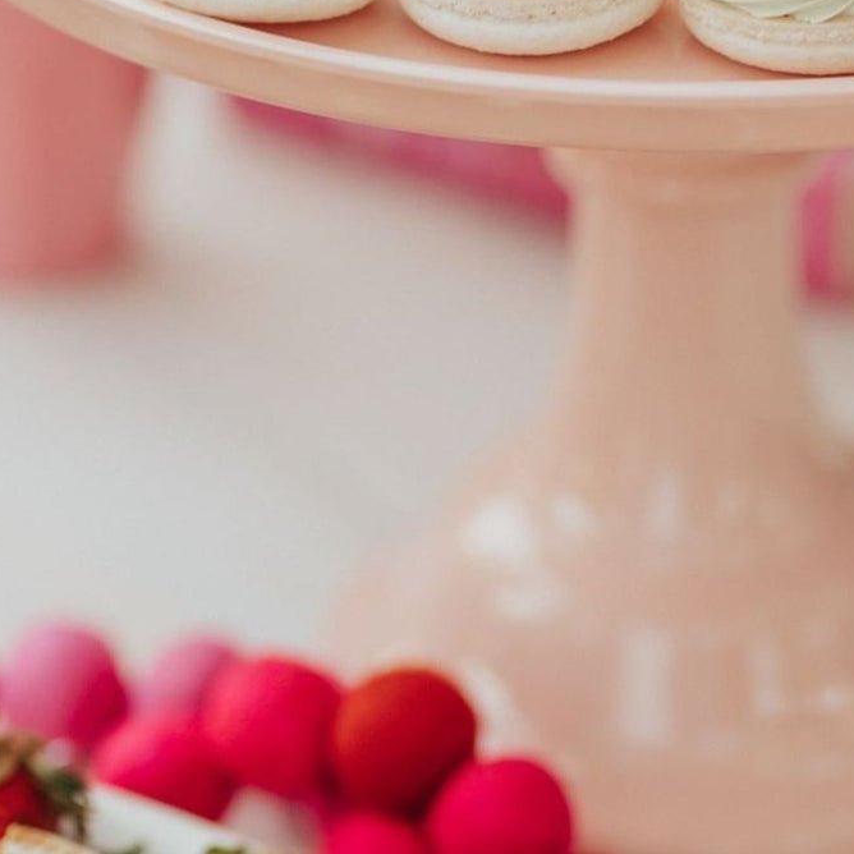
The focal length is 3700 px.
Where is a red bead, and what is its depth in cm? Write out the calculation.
Pixel: (402, 739)
Edge pixels: (344, 795), (455, 685)
Size in the image = √((455 − 344)² + (795 − 685)²) = 156 px
Real size ≈ 2.6 cm
Distance from the camera = focal length × real size ÷ size in the image = 3700 × 2.6 ÷ 156 = 61.7 cm
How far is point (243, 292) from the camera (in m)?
0.809
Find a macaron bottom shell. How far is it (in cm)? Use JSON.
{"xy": [832, 36], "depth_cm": 53.8}
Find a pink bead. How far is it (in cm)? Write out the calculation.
Pixel: (165, 765)
Edge pixels: (108, 738), (233, 795)
Size in the image = √((233 − 108)² + (795 − 738)²) = 137 px
Real size ≈ 2.3 cm
Distance from the camera = focal length × real size ÷ size in the image = 3700 × 2.3 ÷ 137 = 62.1 cm
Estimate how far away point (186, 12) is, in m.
0.553
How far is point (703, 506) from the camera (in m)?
0.662
